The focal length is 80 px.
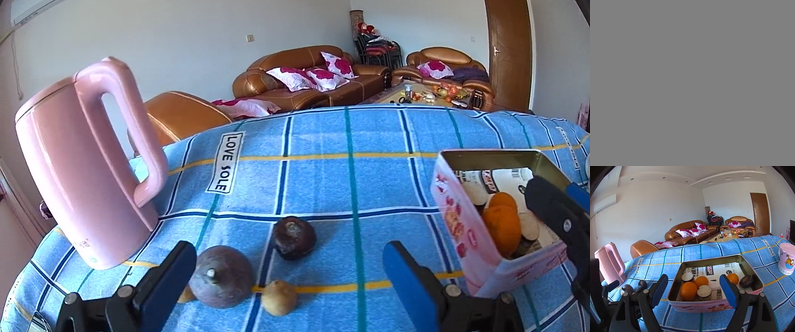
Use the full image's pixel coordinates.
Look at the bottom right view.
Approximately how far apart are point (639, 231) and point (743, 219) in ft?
13.146

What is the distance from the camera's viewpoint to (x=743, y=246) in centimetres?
26.4

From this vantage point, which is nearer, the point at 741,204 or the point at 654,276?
the point at 654,276

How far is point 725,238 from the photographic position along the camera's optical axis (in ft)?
4.867

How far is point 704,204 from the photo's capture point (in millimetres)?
3779

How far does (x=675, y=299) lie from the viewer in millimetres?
168

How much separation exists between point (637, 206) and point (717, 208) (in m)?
3.757

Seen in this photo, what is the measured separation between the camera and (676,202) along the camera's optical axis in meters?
2.529

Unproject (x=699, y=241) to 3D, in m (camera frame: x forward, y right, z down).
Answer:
(2.204, 0.158, -0.345)

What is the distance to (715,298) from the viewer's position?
159 mm

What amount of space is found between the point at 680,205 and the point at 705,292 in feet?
10.906

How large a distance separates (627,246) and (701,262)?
227.5 centimetres

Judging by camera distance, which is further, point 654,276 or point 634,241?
point 634,241

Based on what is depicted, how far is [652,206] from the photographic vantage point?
1.916 meters

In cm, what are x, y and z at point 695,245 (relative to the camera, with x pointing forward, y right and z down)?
(33.7, 0.6, -3.8)

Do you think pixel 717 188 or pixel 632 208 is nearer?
pixel 632 208

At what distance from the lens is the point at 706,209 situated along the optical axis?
3923mm

